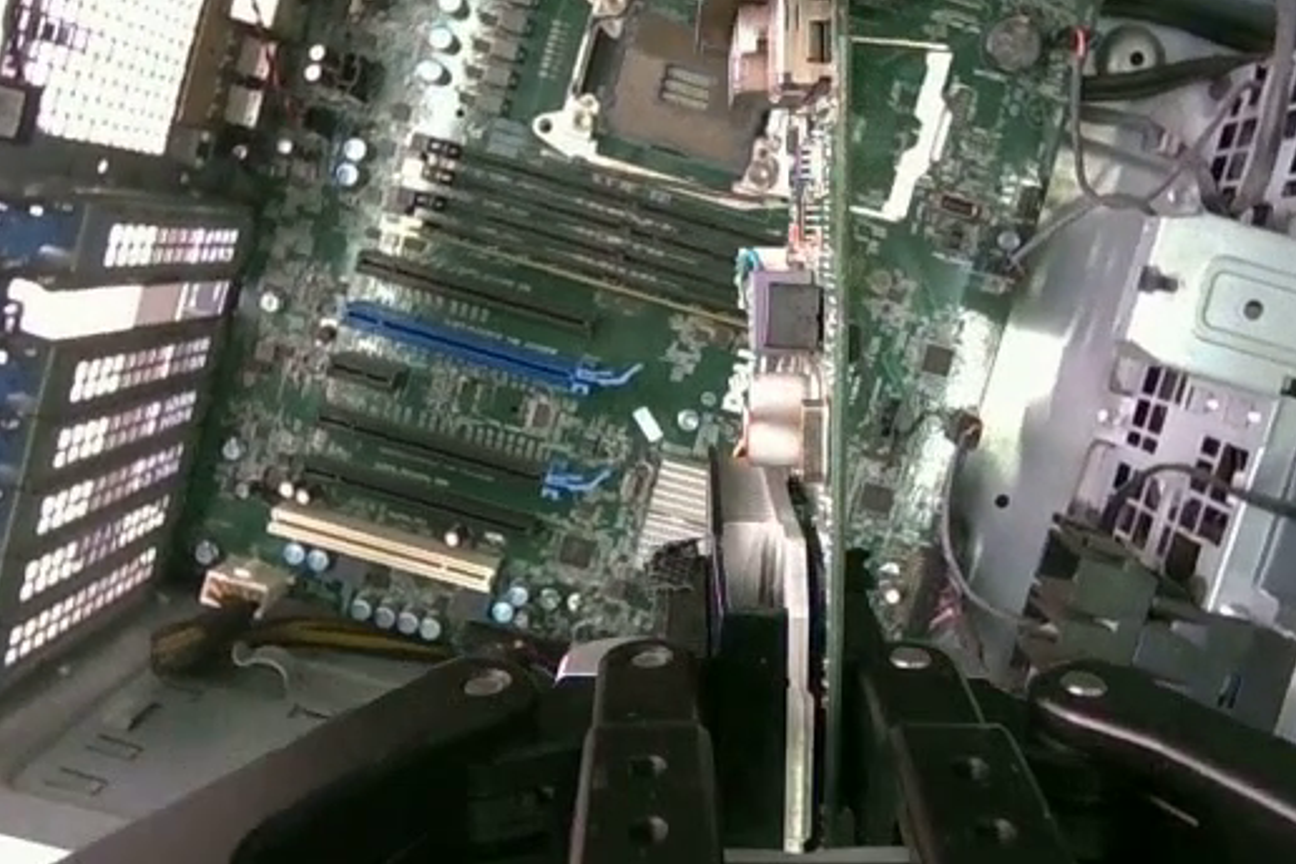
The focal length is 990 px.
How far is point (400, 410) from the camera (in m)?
0.38
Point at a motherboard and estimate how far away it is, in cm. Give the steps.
Pixel: (521, 197)
Edges: (218, 150), (990, 355)
Size in the image = √((990 - 218)² + (355 - 150)²) = 799 px
Physical size ≈ 30.1 cm
Distance from the camera = focal length · physical size / size in the image = 990 · 30.1 / 799 = 37.3 cm
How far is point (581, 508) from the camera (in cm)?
38.2
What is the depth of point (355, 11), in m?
0.37
